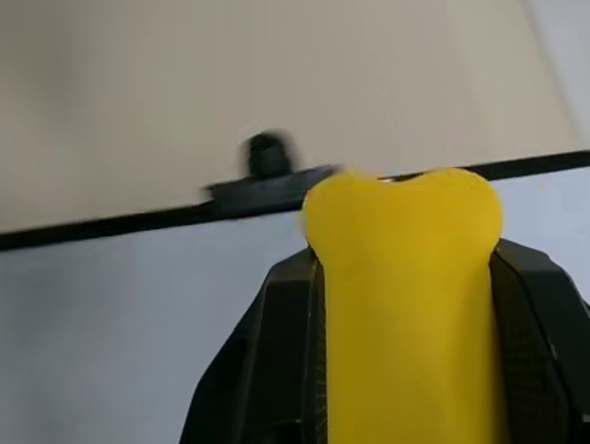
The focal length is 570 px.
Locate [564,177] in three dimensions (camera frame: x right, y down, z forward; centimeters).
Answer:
(6.5, -1.1, 13.3)

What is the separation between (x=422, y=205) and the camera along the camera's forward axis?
0.306ft

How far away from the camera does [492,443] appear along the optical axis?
7.8 cm

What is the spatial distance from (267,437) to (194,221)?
7.8 cm

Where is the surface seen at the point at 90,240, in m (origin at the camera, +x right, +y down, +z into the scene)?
(-0.046, 0.004, 0.133)

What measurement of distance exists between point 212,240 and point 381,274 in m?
0.06

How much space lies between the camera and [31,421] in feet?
0.39

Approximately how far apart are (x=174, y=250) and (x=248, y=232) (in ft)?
0.06

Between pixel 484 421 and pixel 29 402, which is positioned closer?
pixel 484 421

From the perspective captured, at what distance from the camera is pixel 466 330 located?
0.08 m

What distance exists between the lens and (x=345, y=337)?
0.281 ft

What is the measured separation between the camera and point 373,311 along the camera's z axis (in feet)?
0.28

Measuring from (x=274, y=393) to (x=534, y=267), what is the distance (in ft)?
0.14

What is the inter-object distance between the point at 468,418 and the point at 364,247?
30 millimetres

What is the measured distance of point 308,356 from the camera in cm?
7.1

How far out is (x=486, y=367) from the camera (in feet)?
0.27

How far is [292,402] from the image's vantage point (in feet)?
0.21

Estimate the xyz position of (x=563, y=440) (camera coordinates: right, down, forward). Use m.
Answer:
(0.030, 0.024, 0.061)

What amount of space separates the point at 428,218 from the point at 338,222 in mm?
15

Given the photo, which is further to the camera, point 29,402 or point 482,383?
point 29,402
